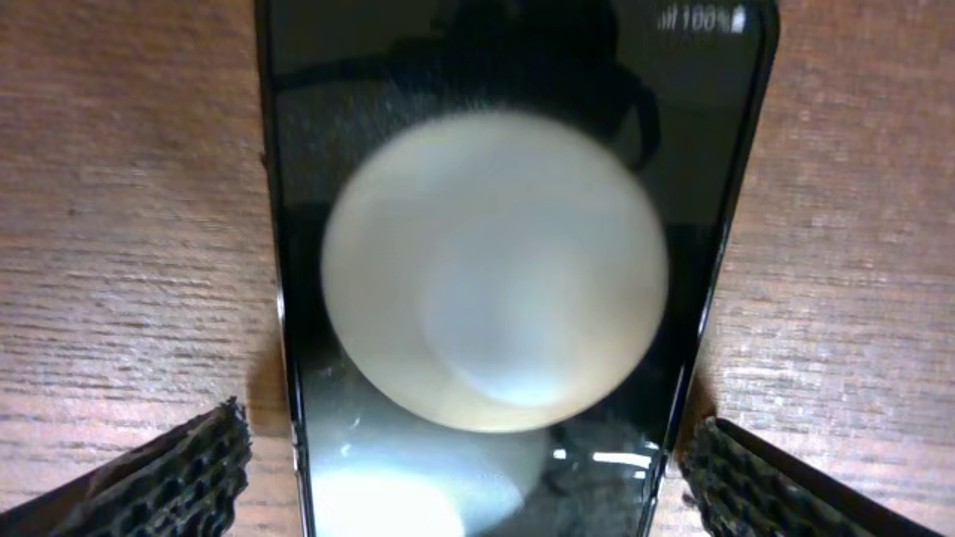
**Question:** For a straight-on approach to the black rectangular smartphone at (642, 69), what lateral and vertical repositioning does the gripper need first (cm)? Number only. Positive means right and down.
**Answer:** [2.6, -6.7]

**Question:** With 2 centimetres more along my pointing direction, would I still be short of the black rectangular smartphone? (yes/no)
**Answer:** no

